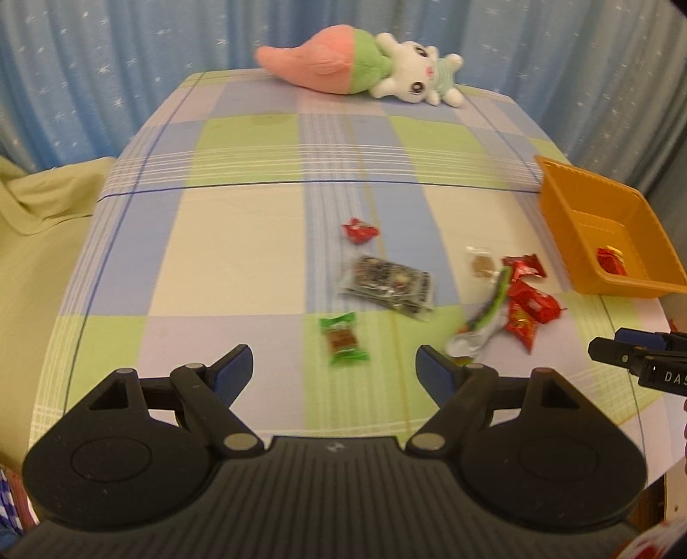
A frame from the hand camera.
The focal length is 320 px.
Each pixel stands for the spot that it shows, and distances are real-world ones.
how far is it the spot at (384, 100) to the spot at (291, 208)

33.1cm

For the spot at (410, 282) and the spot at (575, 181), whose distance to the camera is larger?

the spot at (575, 181)

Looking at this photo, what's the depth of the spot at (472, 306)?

28.8cm

